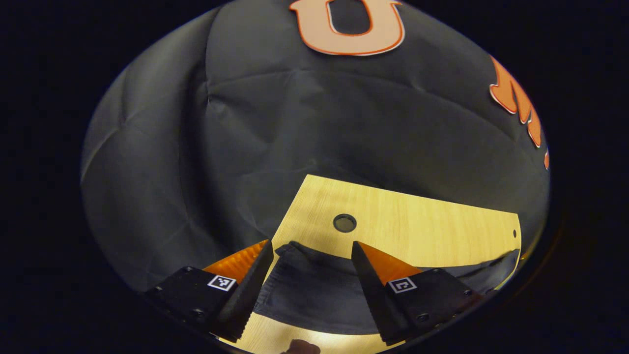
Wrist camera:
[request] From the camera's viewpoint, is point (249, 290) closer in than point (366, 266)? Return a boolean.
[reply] true
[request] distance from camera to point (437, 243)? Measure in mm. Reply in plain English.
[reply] Somewhere near 251 millimeters.
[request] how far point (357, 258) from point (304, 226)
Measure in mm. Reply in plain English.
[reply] They're about 193 millimeters apart.
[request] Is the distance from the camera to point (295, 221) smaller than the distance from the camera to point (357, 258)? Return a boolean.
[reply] false
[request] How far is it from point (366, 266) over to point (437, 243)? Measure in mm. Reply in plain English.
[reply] It comes to 301 millimeters.
